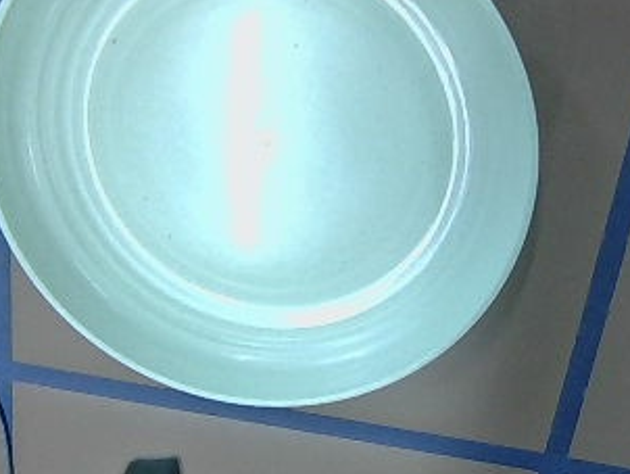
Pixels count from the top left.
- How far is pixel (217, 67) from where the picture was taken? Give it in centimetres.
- 35.5 cm
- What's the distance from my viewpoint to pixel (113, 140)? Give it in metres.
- 0.370 m
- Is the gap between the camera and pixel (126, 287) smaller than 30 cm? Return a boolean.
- false
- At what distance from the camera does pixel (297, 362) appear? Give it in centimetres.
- 38.6 cm
